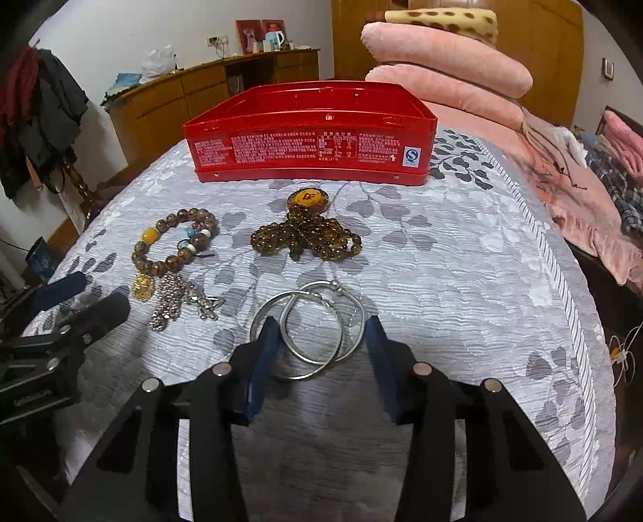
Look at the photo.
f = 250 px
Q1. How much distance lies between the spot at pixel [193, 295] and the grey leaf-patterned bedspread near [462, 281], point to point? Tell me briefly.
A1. Approximately 17.2 centimeters.

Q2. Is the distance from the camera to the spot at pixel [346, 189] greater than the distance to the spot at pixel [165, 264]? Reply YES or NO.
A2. YES

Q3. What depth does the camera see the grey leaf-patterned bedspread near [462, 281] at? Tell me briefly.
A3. Estimated at 14.3 centimeters.

